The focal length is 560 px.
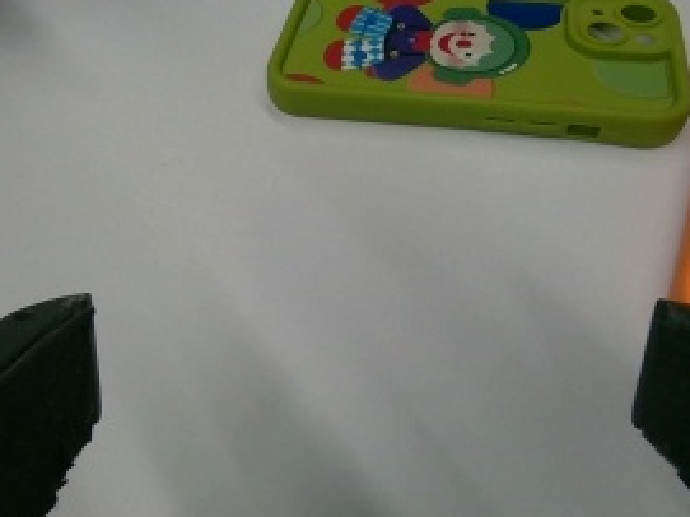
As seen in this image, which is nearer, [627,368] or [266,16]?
[627,368]

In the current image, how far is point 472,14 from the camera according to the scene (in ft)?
0.75

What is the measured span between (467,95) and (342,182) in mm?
55

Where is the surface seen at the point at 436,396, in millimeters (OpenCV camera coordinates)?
(25, 37, 151)

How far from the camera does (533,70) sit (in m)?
0.21

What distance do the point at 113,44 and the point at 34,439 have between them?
0.23 m

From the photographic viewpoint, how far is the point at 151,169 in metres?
0.21

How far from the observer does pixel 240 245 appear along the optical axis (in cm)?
18.4

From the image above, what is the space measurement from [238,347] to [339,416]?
0.04 m

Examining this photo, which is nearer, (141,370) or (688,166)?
(141,370)

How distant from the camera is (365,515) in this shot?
0.14 meters

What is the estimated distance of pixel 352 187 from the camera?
0.20m

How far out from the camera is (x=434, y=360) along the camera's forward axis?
0.516ft

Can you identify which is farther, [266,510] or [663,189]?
[663,189]

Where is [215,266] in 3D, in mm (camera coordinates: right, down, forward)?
(-43, 3, 179)

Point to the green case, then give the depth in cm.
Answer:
(485,52), 21.4 cm

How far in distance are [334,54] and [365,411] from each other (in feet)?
0.46

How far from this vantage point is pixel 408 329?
0.535 feet
